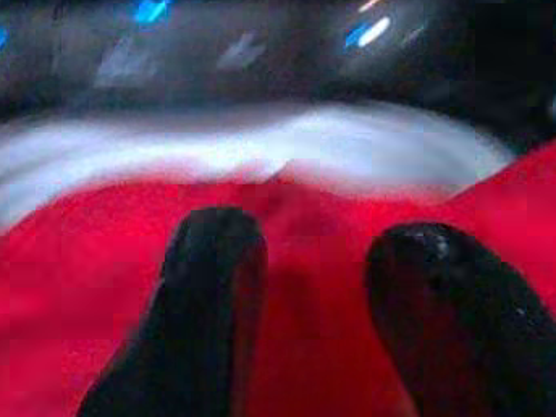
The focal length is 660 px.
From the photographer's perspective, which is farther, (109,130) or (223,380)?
(109,130)

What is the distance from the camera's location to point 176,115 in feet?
1.61

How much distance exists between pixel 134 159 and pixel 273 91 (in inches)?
4.61

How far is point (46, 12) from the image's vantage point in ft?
1.49

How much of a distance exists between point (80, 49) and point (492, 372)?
1.482ft

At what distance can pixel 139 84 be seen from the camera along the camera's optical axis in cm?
48.0

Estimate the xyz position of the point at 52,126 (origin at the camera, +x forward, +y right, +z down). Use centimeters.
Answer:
(47.6, -16.5, -6.0)

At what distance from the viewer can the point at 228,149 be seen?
1.628 feet

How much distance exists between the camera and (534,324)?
69 mm

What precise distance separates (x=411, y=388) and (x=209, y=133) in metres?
0.43

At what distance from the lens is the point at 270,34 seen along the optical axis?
485 millimetres

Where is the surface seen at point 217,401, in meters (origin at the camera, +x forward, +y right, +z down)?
(0.060, -0.006, 0.018)

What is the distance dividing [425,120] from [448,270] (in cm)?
41.6

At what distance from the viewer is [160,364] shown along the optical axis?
63 mm

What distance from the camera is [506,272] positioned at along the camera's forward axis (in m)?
0.08

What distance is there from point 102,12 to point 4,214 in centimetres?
16.5

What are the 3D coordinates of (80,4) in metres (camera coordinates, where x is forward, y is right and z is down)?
(0.456, -0.139, -0.144)

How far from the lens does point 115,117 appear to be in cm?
48.2

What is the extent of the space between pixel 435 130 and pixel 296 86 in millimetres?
109
